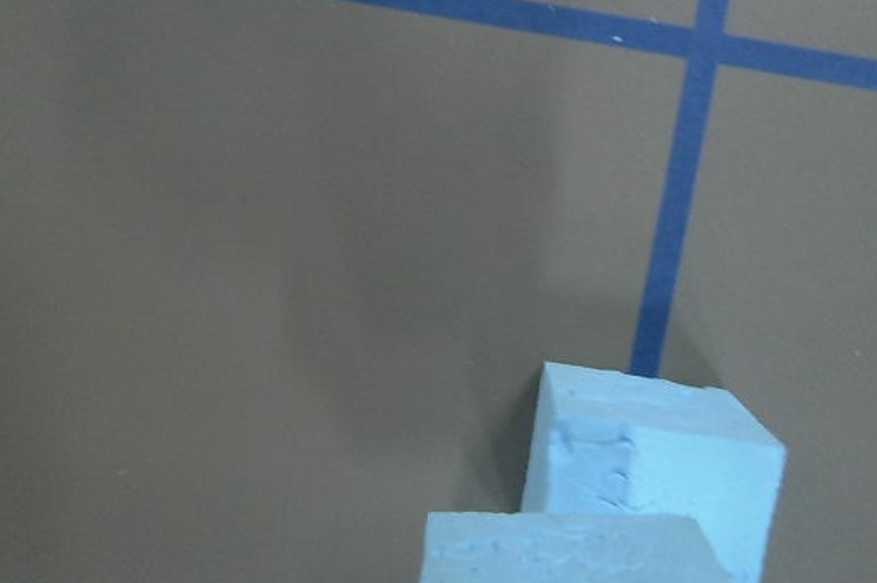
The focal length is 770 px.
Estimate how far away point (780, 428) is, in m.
0.256
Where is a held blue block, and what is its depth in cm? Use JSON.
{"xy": [564, 570], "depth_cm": 13.9}
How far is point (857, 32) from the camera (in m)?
0.249
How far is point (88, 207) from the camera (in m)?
0.249
